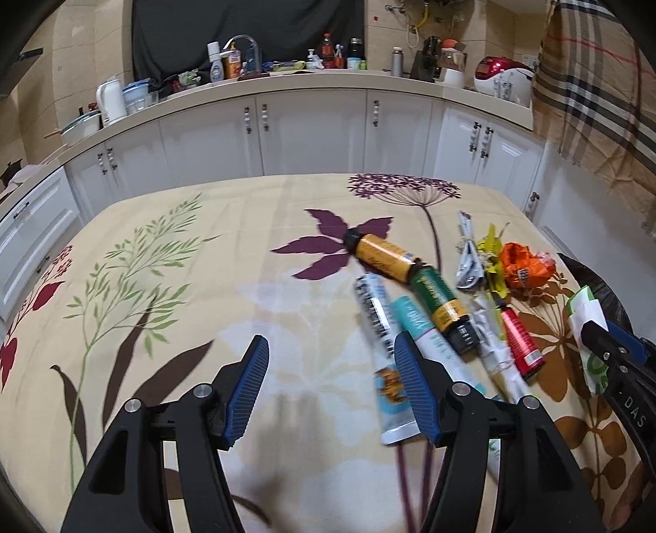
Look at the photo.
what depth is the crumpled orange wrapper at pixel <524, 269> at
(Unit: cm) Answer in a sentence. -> It's roughly 17.2 cm from the lens.
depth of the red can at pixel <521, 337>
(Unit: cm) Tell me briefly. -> Somewhere near 13.4 cm.
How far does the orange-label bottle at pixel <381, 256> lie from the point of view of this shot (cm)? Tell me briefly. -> Somewhere near 20.4 cm.
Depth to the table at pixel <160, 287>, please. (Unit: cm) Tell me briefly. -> Close to 20.1 cm.
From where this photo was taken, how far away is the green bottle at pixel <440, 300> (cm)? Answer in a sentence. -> It's about 16.4 cm away.
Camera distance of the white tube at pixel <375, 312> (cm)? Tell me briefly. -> 14.4 cm from the camera.
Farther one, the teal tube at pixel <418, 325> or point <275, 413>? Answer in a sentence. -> The teal tube at pixel <418, 325> sits farther back.
